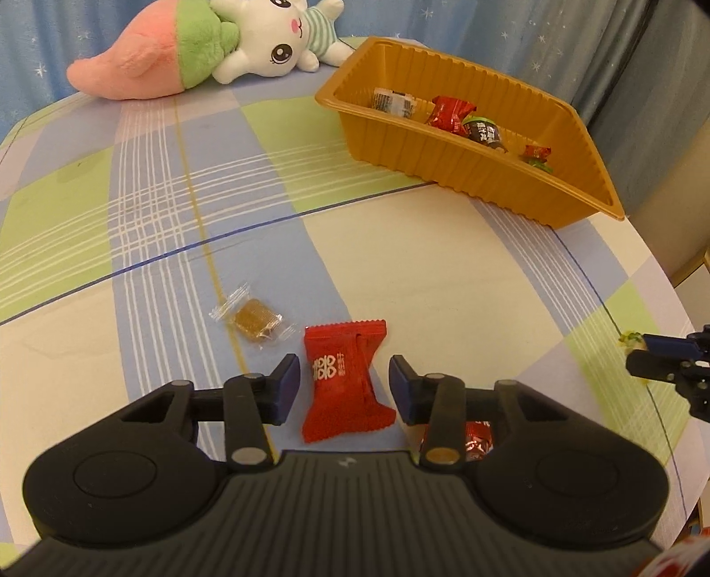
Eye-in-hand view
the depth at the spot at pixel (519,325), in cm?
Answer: 21.5
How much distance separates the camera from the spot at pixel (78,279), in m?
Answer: 0.190
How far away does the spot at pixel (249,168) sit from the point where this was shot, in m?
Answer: 0.263
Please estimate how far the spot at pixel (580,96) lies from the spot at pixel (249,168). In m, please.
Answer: 1.276
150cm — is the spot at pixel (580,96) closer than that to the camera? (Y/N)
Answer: Y
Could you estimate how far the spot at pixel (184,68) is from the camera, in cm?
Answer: 27.7
